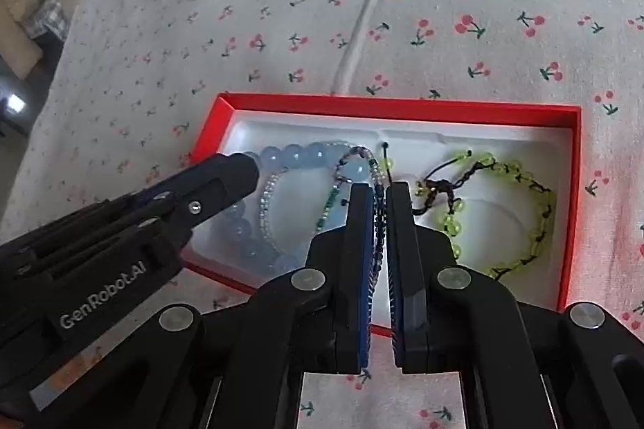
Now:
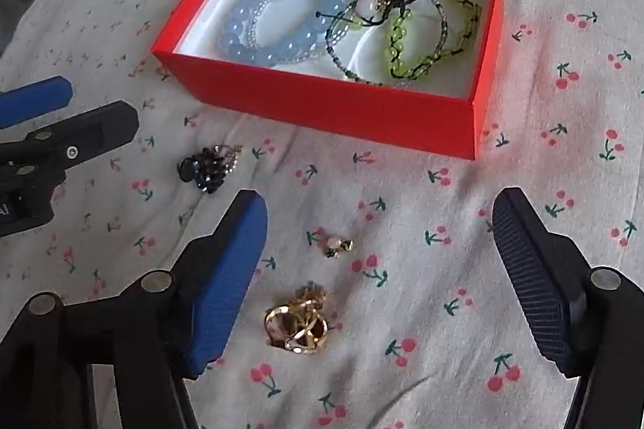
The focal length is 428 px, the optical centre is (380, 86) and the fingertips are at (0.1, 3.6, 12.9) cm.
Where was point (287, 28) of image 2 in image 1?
[307, 214]
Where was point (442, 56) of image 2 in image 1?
[511, 268]
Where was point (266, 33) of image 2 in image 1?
[281, 223]
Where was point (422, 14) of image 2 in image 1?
[478, 198]
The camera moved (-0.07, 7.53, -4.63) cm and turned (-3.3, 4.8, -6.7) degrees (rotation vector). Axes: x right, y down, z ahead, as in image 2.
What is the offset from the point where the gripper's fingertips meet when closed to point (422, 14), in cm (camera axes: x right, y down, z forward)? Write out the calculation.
In image 1: (478, 198)
Lens distortion: small
With the camera's turn undone = (478, 198) rotated by (3.3, -4.8, 6.7) degrees = (428, 179)
Shift in y = 179 - 14 = 165 px
Pixels from centre = 179 - 86 = 93 px
Depth = (focal length * move down - pixels from centre * move ahead) / shift = (428 * 7.53 - 93 * (-4.63)) / 165 = (3222.84 - (-430.59)) / 165 = 3653.43 / 165 = 22.1 cm
Right of the camera = (x - centre x) * depth / focal length = (422 - 380) * 22.1 / 428 = 2.2 cm
Down from the camera = (y - centre y) * depth / focal length = (14 - 86) * 22.1 / 428 = -3.7 cm
From the fingertips = (right, down, depth) - fingertips = (2.2, -3.7, 22.1) - (0.1, 3.6, 12.9) = (2.1, -7.3, 9.2) cm
Would the fingertips close on that exact spot? no
